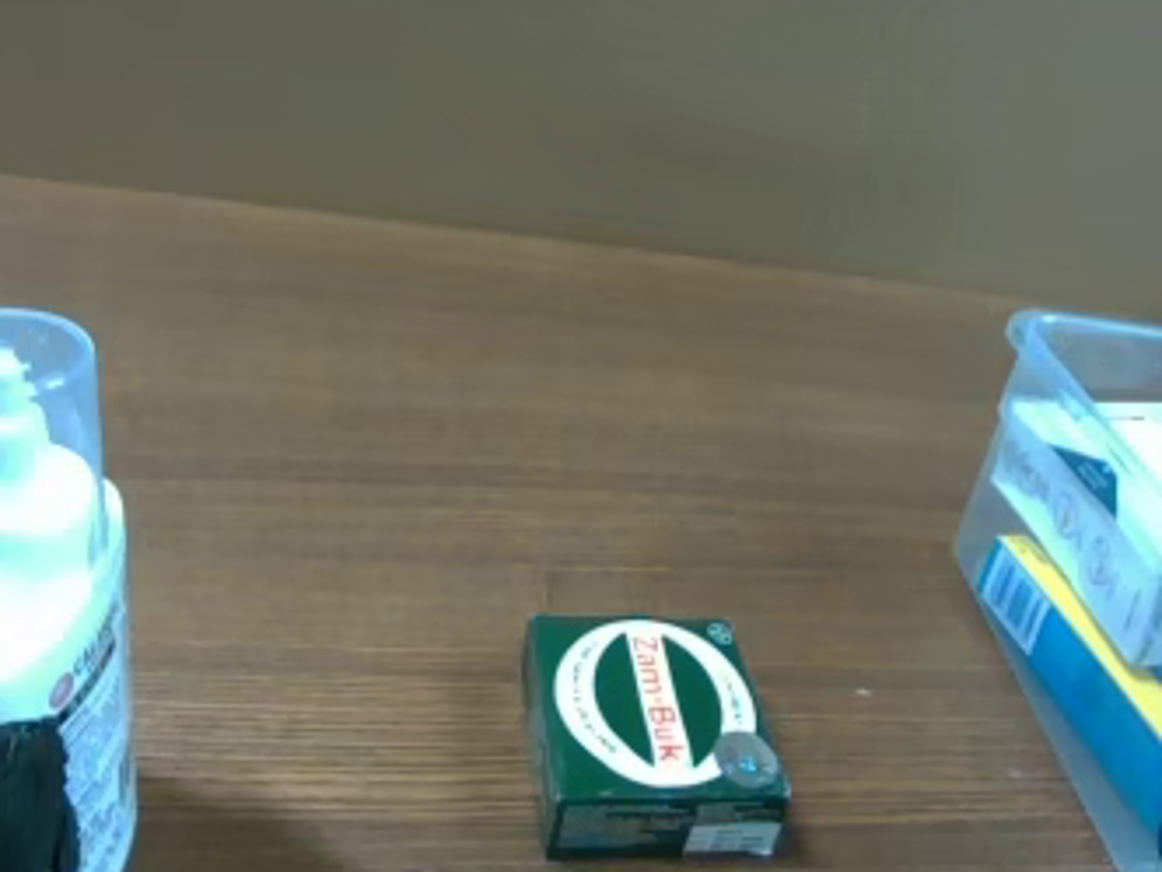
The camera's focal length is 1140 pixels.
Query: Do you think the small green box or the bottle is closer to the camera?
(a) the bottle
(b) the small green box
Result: (a)
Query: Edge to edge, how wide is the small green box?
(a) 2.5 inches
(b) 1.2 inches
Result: (a)
